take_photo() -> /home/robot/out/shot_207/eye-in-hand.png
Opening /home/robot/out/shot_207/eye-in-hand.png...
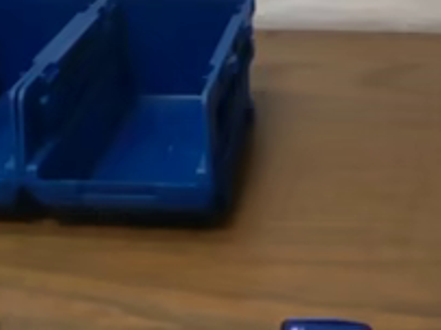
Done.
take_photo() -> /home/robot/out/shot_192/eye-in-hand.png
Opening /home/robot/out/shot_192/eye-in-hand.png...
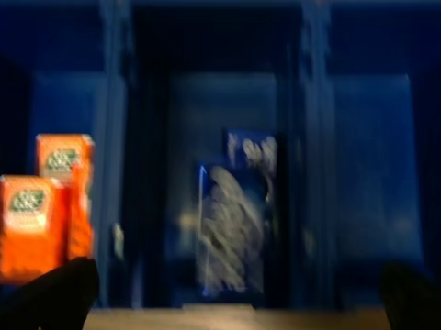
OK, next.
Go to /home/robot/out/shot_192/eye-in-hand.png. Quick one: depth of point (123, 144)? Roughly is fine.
Roughly 14 centimetres.
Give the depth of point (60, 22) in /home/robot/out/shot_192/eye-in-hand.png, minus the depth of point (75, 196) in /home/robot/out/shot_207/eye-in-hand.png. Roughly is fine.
-22 centimetres.
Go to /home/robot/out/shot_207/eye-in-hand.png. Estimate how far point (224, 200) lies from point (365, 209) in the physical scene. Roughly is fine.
Roughly 8 centimetres.
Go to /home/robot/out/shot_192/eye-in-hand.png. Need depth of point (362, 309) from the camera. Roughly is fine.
Roughly 17 centimetres.
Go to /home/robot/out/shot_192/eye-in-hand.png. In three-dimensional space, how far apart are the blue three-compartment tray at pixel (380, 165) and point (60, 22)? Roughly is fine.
Roughly 22 centimetres.
